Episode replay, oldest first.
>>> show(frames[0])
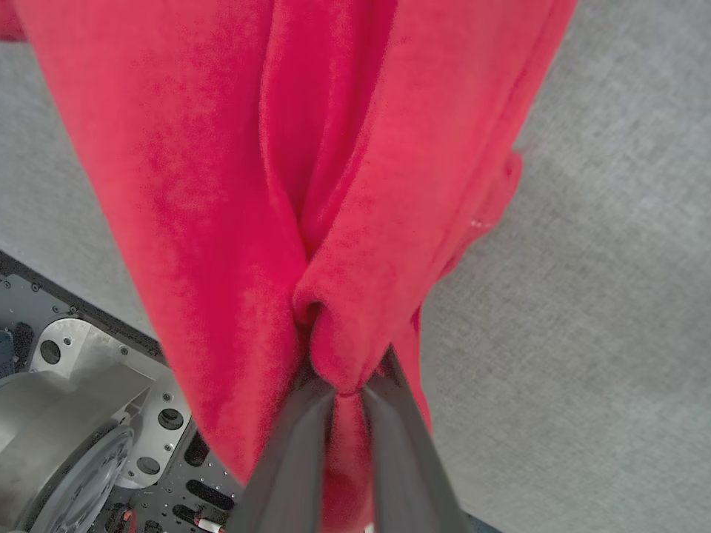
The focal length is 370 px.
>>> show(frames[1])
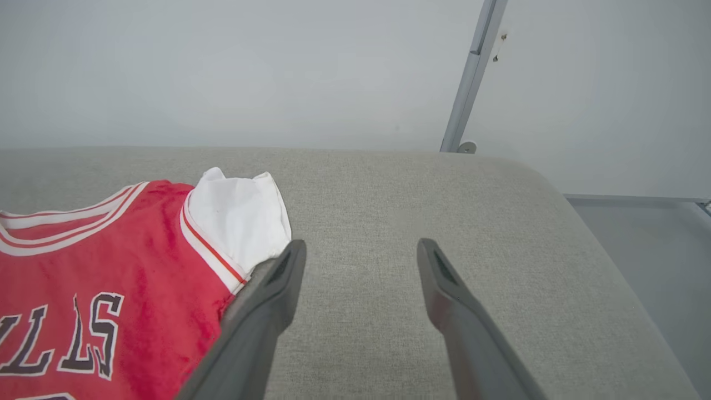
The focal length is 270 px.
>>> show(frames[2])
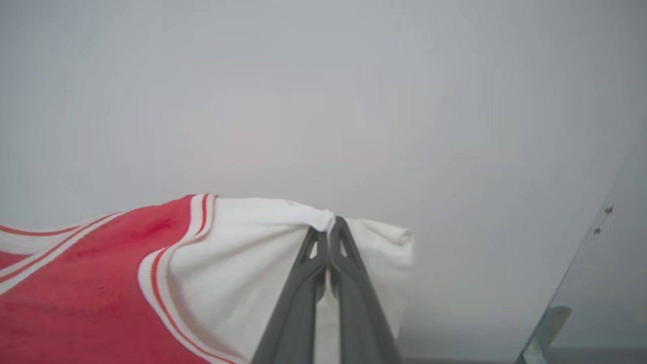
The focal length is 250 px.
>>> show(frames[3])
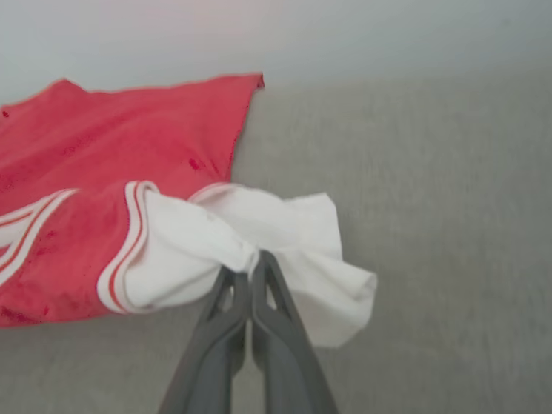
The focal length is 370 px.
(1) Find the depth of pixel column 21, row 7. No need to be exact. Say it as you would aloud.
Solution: Forty-two centimetres
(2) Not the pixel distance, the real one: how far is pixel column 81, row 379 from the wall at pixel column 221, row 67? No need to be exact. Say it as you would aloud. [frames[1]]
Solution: Forty-four centimetres
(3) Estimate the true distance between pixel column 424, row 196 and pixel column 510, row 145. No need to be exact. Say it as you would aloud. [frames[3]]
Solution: Seven centimetres
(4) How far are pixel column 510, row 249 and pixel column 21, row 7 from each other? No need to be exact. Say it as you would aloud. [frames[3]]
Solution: Fifty-seven centimetres
